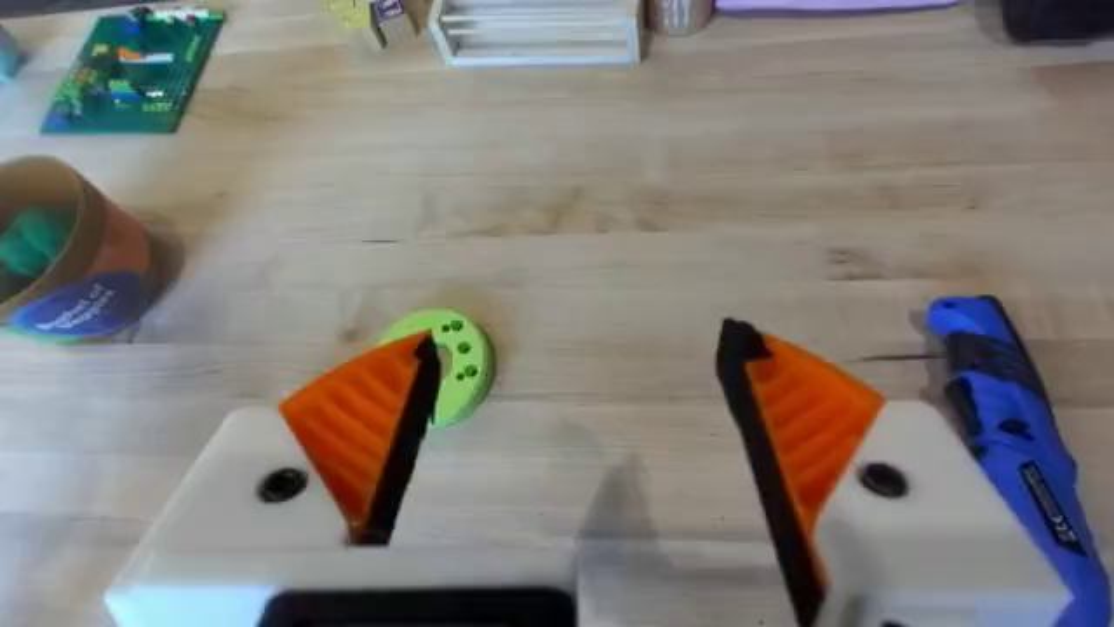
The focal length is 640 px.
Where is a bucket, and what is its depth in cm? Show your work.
Pixel: (87, 298)
Edge pixels: (78, 173), (78, 340)
Span in pixels = 340 - 173 = 167 px
Real span ~ 13.6 cm
Distance from the camera = focal length * real span / span in pixels = 640 * 13.6 / 167 = 52.1 cm
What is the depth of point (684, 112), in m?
0.551
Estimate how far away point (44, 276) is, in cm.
46.4
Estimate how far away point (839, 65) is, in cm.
54.6
